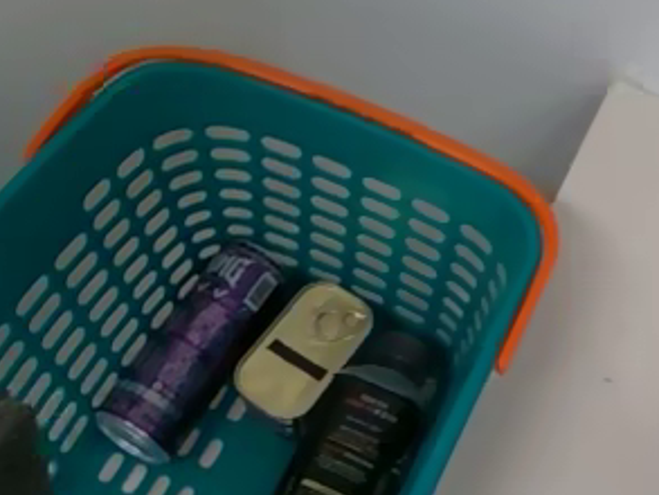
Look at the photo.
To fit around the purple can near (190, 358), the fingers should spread 2.0 inches.
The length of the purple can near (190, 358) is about 6.2 inches.
